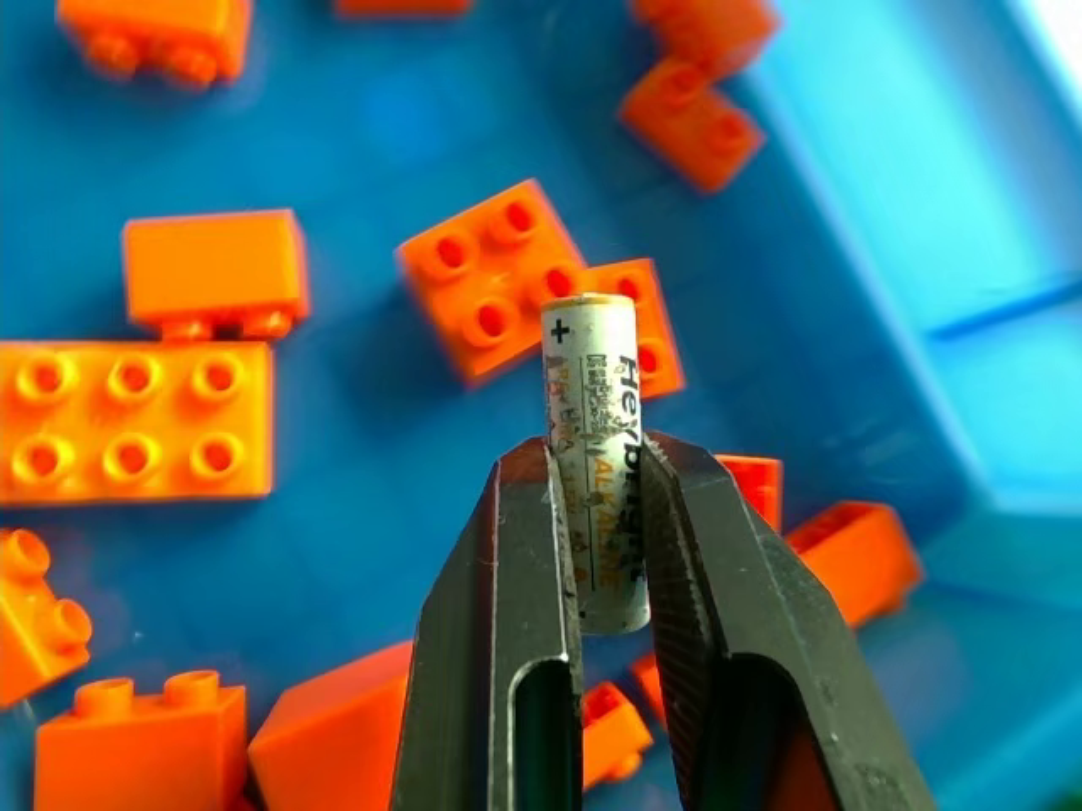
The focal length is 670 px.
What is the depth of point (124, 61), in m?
0.138
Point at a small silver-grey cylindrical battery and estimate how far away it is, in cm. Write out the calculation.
Location: (595, 457)
Edge pixels: (586, 294), (608, 632)
Size in the image = sqrt((608 - 586)^2 + (632 - 294)^2) = 339 px
Real size: about 4.8 cm
Depth = focal length * real size / size in the image = 670 * 4.8 / 339 = 9.5 cm
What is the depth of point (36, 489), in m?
0.118
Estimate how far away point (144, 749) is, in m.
0.110
